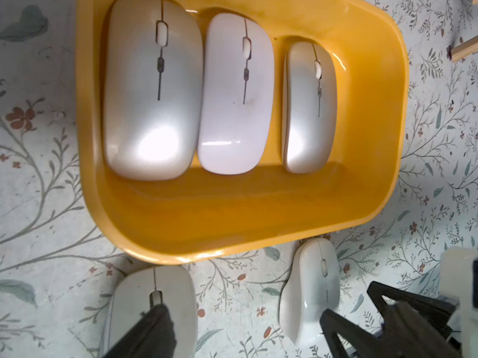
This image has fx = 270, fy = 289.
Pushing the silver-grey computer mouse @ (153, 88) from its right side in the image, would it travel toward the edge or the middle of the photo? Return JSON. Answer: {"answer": "the edge"}
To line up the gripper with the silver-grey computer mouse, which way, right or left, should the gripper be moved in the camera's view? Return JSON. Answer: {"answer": "left"}
